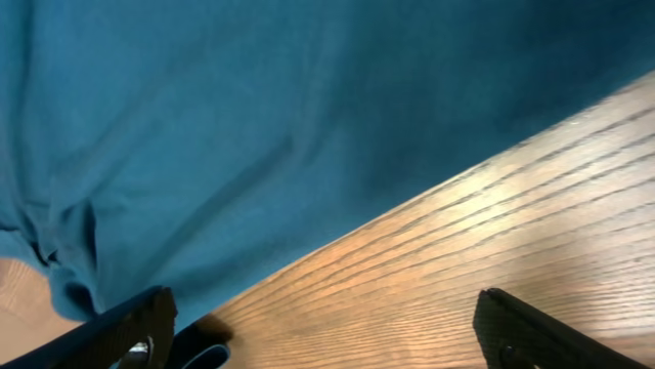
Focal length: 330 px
**what is distance of point (249, 280) to the camera
I need it in mm. No need to be exact.**
~277 mm

**what is distance of point (644, 217) to the camera
I need it in mm. No need to be exact.**
~147 mm

**what is distance of point (464, 318) to the camera
I need it in mm. No need to be exact.**
~227 mm

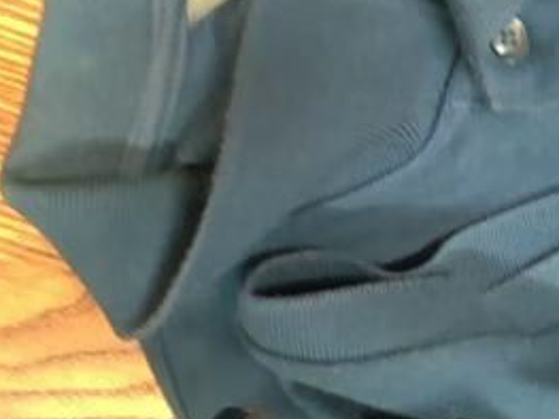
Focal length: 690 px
**what is distance of point (219, 254) to the camera
I need it in mm. No need to be exact.**
~167 mm

**what is distance of point (351, 360) to the camera
I need it in mm. No need to be exact.**
~171 mm

**what is distance of point (7, 324) to the camera
I need it in mm. No need to be exact.**
~203 mm

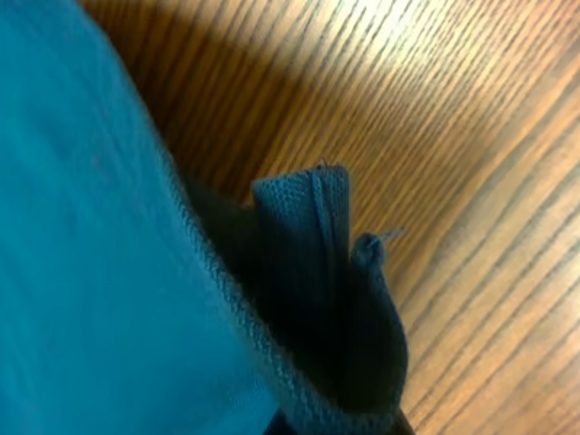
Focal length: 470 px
**what is distance of point (220, 80) to the camera
I need it in mm. No need to be exact.**
~212 mm

**what is distance of point (503, 149) to the camera
I need it in mm. No need to be exact.**
~176 mm

**what is distance of point (419, 365) to the camera
I need it in mm. No need to be exact.**
~225 mm

